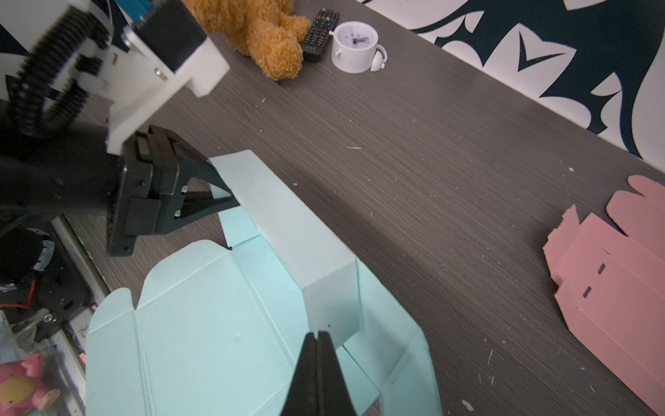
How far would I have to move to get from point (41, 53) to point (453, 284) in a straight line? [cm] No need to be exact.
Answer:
Roughly 39 centimeters.
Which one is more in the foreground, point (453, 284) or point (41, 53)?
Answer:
Point (41, 53).
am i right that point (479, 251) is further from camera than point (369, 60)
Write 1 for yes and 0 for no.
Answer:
0
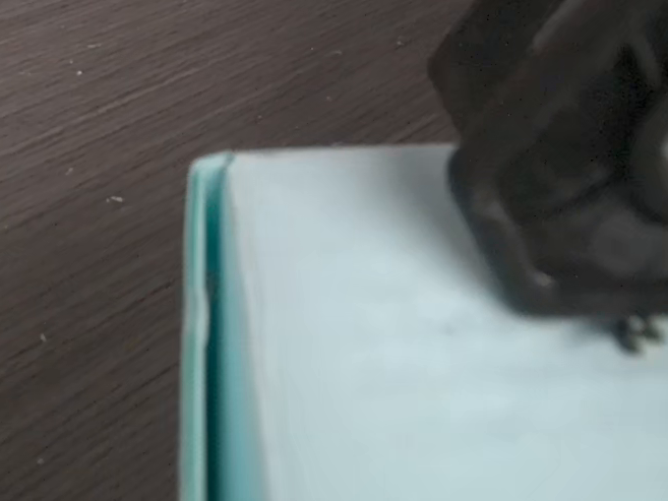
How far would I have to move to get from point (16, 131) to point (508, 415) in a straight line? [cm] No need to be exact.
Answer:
Roughly 16 centimeters.
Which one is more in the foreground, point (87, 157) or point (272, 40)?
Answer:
Point (87, 157).
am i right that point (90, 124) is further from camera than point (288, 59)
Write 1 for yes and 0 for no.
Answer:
0
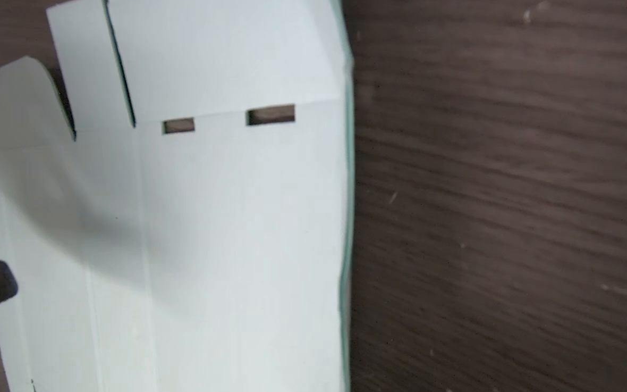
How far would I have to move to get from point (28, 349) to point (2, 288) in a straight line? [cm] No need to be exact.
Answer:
Roughly 12 centimeters.
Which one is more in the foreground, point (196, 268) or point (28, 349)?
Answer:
Point (196, 268).
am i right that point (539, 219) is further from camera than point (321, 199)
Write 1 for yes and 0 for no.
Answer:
0
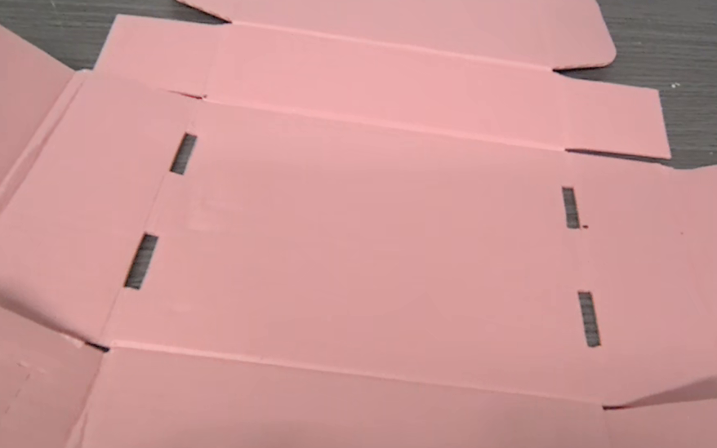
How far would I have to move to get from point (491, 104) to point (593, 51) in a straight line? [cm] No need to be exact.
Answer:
Roughly 7 centimeters.
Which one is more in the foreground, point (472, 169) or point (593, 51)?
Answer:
Point (472, 169).
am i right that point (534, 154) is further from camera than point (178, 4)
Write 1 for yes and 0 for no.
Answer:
0
